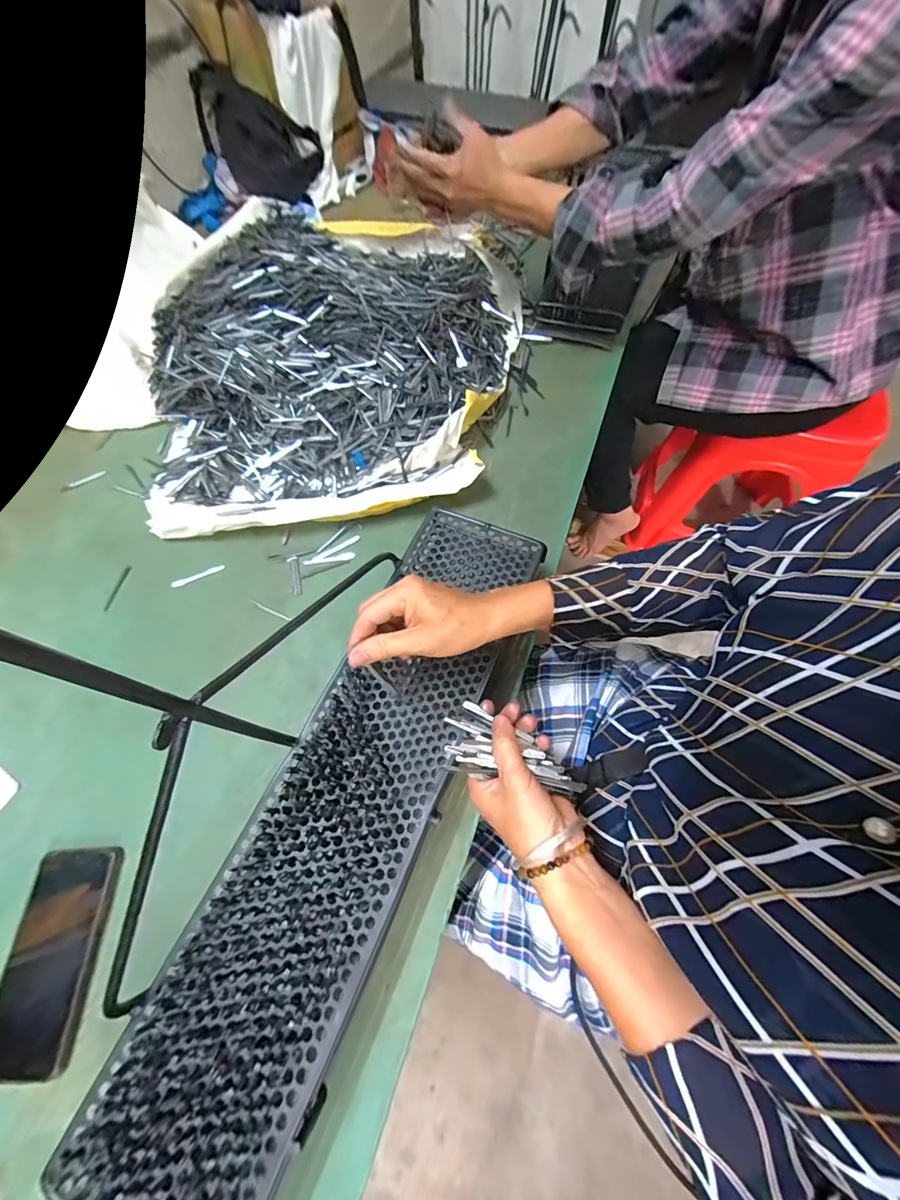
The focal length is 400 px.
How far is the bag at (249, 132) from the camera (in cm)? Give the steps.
Endpoints: (189, 75), (322, 171)
Physical span ≈ 37.5 cm
Span in pixels = √((322 − 189)² + (171 − 75)²) = 164 px
Distance from the camera = focal length × physical span / span in pixels = 400 × 37.5 / 164 = 91.5 cm
